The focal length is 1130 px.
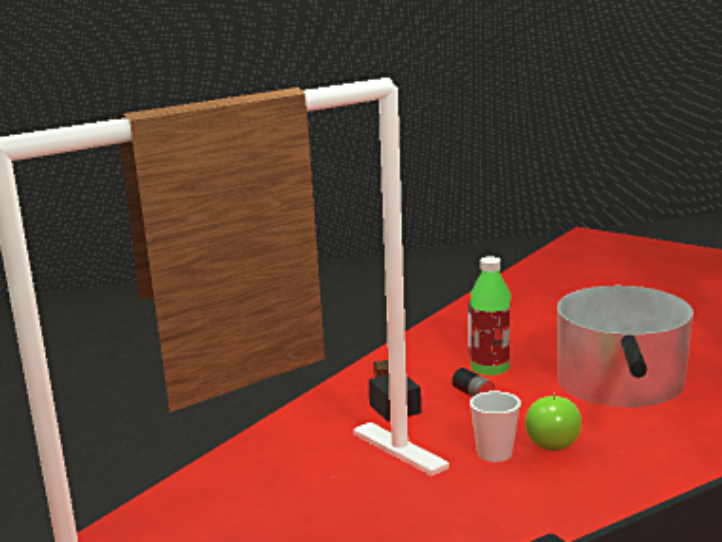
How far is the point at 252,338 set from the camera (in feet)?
4.17

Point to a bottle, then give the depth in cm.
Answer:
(489, 321), 167.7 cm

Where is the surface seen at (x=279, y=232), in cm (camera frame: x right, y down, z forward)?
(-8.8, -4.2, 126.2)

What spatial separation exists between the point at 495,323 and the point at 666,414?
11.42 inches

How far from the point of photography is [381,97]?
1.32m

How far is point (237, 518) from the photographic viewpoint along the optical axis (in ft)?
4.43

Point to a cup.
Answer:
[495,425]

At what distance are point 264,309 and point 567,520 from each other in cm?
43.3

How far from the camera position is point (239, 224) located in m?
1.23

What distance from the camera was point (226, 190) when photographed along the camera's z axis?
1.21m

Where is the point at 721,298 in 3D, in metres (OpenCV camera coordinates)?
(0.646, 0.046, 1.977)

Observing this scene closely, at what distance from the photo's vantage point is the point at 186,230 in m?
1.19

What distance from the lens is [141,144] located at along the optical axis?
3.736 feet

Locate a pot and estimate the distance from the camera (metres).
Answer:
(601, 355), 1.566 metres

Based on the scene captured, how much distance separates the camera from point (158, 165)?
3.789 feet
